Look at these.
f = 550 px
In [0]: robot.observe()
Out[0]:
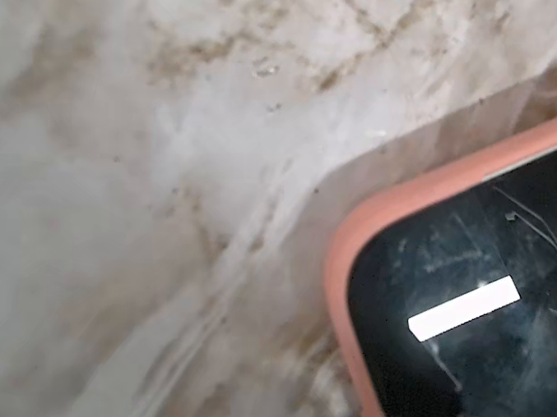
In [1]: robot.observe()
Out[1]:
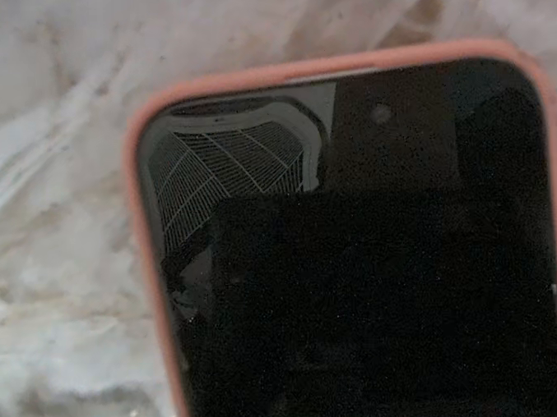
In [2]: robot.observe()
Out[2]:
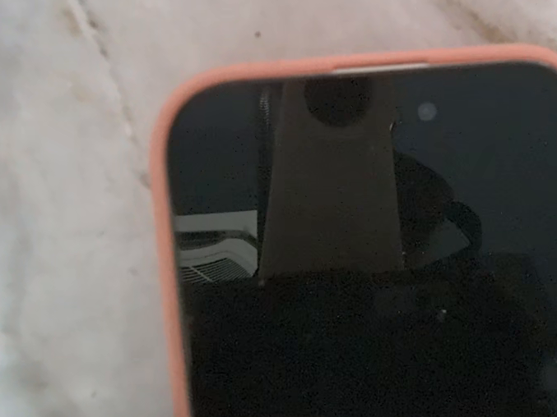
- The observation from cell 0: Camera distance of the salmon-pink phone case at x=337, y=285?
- Maybe 8.8 cm.
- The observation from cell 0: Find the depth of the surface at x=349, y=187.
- Approximately 9.5 cm.
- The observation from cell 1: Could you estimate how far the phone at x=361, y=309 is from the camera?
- Maybe 10.4 cm.
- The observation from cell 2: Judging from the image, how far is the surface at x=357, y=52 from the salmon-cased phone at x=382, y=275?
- They're about 3.8 cm apart.
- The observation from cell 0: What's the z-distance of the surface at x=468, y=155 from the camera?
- I'd estimate 9.0 cm.
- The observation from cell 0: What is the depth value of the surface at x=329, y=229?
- It's about 9.6 cm away.
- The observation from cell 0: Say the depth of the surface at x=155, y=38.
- 8.7 cm.
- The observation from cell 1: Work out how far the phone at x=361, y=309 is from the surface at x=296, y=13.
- The distance is about 5.2 cm.
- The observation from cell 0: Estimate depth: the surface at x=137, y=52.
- Maybe 8.7 cm.
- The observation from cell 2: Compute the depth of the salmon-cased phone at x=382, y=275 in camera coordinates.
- Roughly 9.2 cm from the viewpoint.
